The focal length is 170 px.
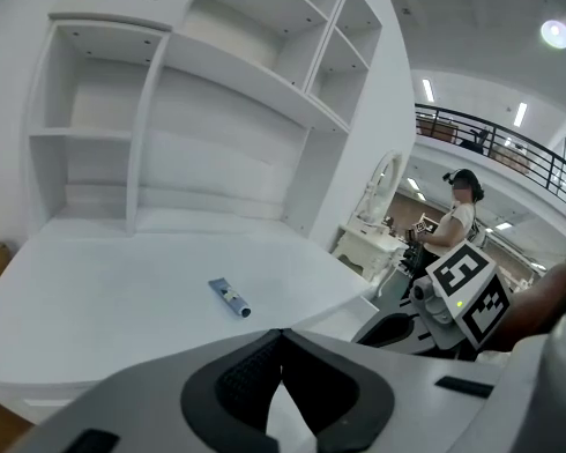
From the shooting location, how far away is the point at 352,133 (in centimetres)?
70.8

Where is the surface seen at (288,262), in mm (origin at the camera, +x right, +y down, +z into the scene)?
(17, 114, 540)

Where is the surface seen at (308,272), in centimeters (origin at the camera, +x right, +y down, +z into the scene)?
(8.2, 14.2, 53.0)

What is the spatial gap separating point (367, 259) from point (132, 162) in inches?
58.71

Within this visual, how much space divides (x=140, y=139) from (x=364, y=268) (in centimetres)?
151.7

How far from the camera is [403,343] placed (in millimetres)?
142

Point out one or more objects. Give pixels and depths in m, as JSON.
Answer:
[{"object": "small blue-grey makeup tube", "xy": [231, 297], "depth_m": 0.297}]

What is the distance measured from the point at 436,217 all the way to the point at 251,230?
532.4 cm

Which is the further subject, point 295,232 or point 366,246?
point 366,246

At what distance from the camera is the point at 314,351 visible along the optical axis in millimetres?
67

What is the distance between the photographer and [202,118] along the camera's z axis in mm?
562

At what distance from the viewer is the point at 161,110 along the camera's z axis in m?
0.47

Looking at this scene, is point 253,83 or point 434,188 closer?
point 253,83

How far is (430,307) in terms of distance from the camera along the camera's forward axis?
0.15 metres

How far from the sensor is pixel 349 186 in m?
1.32

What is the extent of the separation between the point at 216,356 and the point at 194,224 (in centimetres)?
56.2

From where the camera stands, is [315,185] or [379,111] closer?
[315,185]

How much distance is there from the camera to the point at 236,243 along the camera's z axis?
540 mm
